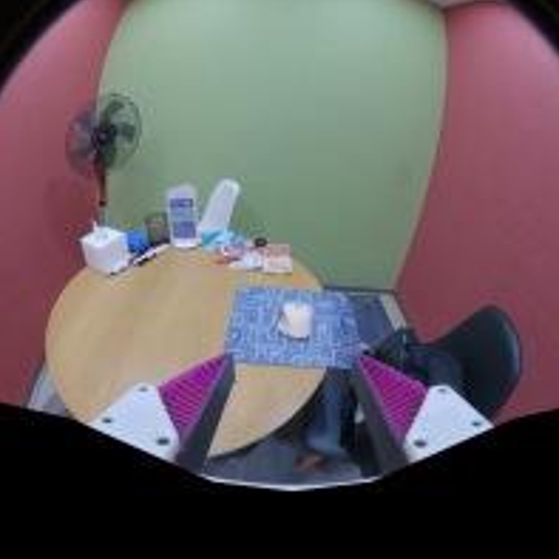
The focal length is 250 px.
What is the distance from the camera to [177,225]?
2.512ft

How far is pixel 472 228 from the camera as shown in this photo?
3.303 feet

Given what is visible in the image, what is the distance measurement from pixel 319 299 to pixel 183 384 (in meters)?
0.551

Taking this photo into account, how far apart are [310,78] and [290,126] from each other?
0.337m

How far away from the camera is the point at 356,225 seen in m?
1.613

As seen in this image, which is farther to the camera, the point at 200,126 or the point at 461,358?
the point at 200,126

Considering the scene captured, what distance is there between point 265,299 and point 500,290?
1065mm

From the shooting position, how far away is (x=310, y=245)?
67.16 inches

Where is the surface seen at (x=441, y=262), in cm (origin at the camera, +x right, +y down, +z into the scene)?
(100.0, -9.4, 130.5)

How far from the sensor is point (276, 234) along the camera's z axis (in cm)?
165.6

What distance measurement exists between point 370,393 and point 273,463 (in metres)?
1.041

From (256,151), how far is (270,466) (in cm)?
164.3

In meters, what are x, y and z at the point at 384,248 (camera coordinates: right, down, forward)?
(0.774, -0.226, 1.712)

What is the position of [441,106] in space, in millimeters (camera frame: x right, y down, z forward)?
(1068, -1144, 1065)

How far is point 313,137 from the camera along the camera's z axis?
1283mm

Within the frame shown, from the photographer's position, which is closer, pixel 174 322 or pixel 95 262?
pixel 174 322

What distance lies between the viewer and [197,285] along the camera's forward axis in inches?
25.38

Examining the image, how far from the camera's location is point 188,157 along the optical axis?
52.87 inches

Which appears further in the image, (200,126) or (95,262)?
(200,126)

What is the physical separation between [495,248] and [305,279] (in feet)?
3.184

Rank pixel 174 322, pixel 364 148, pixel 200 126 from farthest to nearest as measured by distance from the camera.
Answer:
pixel 364 148
pixel 200 126
pixel 174 322

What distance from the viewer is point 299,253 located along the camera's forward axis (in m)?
1.745

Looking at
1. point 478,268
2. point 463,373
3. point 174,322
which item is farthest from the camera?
point 478,268
